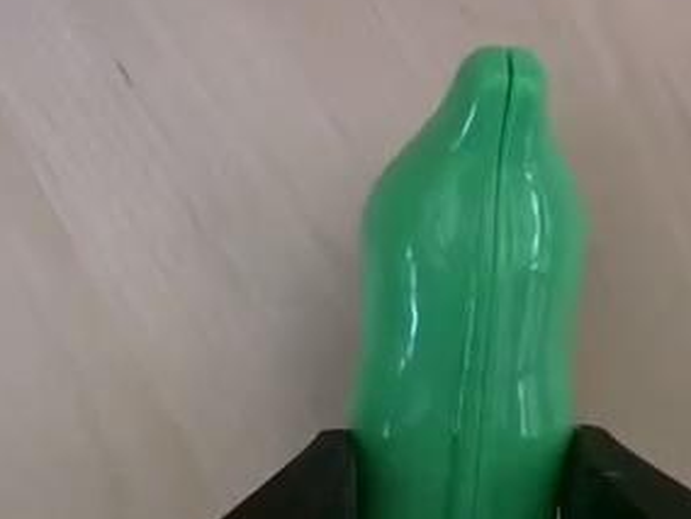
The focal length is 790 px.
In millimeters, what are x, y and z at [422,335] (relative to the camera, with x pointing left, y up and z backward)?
(-9, -9, -93)

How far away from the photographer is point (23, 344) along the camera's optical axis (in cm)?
10.7

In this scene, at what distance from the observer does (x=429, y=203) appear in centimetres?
9.2

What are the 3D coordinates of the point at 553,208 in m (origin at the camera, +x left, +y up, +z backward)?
(-0.025, 0.006, -0.092)

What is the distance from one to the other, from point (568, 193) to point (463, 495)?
3.8cm

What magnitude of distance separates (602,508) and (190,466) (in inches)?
2.12

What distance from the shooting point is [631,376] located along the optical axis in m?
0.10

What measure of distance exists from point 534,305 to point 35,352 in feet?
0.21

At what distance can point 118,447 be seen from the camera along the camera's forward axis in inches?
4.16

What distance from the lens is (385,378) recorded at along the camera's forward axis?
9.6 centimetres

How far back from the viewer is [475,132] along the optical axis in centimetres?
9.2

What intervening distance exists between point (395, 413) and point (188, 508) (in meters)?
0.03

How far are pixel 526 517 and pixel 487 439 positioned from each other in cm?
1.1

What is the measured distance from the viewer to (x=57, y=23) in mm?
108

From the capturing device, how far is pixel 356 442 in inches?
3.87

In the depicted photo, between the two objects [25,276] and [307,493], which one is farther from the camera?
[25,276]

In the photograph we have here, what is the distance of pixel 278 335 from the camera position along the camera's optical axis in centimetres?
10.5

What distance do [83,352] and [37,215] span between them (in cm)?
1.9

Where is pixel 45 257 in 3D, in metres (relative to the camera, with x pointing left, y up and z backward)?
(0.040, 0.000, -0.107)
